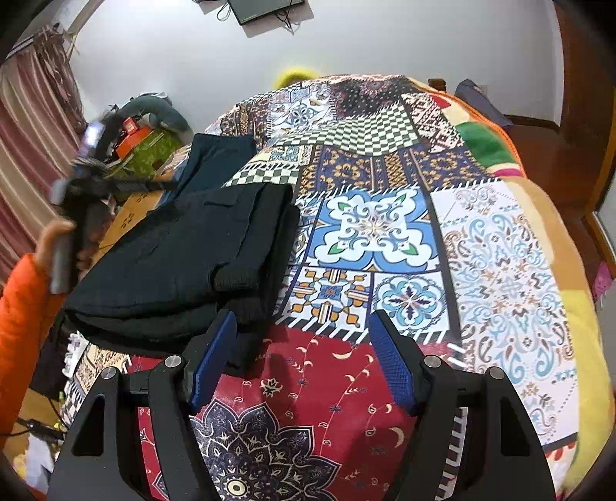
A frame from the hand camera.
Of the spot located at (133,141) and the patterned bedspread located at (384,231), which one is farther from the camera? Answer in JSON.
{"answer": "spot located at (133,141)"}
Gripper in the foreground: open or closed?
It's open.
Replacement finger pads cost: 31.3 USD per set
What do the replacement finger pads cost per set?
They cost 31.3 USD per set.
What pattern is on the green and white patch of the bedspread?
It has a checkerboard pattern.
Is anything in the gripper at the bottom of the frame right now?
No, there's nothing between its jaws.
